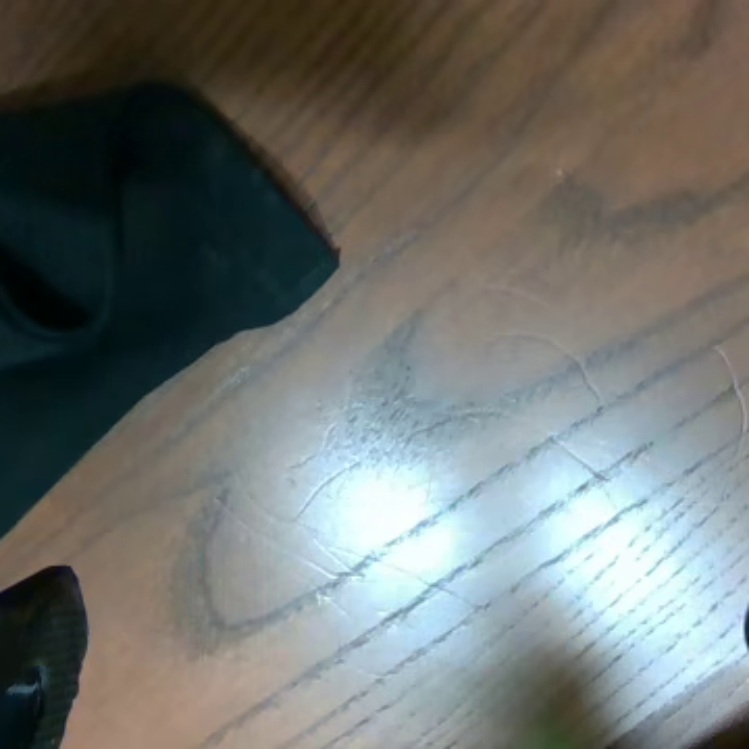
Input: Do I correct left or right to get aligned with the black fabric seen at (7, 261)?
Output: Left.
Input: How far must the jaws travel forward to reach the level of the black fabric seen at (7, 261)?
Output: 10.2 cm.
